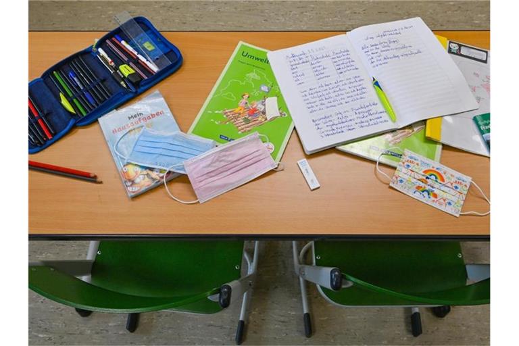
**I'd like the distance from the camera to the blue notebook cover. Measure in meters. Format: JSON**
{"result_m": 0.927}

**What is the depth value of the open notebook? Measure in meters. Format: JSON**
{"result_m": 0.965}

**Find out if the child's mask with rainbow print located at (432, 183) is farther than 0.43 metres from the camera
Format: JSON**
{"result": true}

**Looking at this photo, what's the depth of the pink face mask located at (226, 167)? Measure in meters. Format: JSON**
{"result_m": 0.891}

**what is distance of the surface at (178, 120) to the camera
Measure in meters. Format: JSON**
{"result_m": 0.948}

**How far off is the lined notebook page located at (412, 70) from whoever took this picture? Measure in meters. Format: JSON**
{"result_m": 0.983}

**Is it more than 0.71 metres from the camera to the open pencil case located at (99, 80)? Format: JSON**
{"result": true}

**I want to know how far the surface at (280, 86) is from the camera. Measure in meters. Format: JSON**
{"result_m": 0.980}

